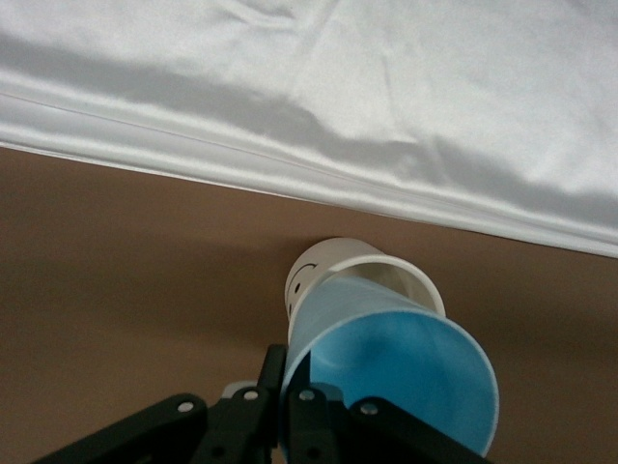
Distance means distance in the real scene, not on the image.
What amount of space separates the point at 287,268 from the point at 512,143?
0.20m

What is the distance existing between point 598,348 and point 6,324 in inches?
19.15

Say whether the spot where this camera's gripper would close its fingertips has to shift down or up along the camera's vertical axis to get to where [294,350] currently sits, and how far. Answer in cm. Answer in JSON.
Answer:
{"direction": "up", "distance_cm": 1.9}

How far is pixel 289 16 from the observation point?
25.5 centimetres

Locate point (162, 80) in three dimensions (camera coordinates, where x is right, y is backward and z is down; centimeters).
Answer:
(-10.0, -24.8, -10.4)

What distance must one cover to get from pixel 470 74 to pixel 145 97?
0.765 ft

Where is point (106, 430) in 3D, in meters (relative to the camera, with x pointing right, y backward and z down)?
(-0.055, -0.099, 0.052)

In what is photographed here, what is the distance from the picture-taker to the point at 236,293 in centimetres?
28.5

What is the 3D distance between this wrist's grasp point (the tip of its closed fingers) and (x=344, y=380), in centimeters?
5.2

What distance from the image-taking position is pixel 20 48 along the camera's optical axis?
23.4 centimetres

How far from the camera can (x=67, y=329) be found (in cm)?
27.3

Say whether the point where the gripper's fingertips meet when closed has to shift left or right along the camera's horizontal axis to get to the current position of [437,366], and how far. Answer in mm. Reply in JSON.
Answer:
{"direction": "right", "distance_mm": 69}

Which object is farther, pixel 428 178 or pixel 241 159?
pixel 428 178

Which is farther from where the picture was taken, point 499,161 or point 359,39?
point 499,161

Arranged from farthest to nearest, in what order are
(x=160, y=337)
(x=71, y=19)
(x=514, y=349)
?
1. (x=514, y=349)
2. (x=160, y=337)
3. (x=71, y=19)

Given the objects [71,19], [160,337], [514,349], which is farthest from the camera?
[514,349]

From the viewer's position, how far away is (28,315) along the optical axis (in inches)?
10.53

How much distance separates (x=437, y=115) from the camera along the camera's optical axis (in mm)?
278

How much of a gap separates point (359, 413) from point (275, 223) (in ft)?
0.61

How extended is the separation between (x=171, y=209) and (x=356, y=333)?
158 millimetres

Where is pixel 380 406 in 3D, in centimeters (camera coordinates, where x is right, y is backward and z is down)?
(2.0, -11.0, 5.0)

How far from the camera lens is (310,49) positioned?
25.9cm

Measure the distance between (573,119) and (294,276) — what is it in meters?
0.25

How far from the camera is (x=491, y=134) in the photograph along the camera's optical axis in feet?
0.94

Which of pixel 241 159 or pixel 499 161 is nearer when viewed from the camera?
pixel 241 159

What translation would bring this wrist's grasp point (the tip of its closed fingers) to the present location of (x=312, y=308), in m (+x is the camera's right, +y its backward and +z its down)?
(0.010, -0.009, -0.029)

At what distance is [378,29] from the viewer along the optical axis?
264 millimetres
